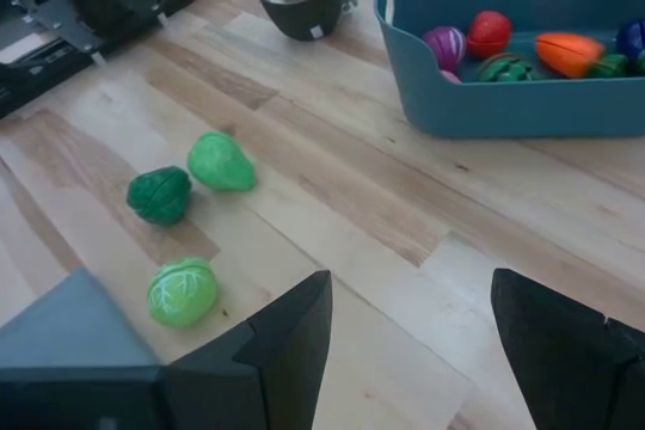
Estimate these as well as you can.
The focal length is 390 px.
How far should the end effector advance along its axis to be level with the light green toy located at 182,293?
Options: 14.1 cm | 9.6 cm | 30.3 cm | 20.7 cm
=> 14.1 cm
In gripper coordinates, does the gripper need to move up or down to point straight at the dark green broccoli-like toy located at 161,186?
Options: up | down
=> down
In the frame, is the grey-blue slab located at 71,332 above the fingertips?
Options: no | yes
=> no
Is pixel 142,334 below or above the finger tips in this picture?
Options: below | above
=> below
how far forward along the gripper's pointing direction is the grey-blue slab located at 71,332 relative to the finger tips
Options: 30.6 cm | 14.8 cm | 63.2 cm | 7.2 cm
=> 14.8 cm
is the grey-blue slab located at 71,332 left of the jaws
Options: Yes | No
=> Yes
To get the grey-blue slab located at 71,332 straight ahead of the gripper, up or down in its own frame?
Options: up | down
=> down
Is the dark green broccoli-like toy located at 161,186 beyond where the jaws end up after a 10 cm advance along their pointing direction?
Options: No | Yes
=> Yes
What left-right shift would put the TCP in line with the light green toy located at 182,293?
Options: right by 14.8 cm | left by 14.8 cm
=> left by 14.8 cm
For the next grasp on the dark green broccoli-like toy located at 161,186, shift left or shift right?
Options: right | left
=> left
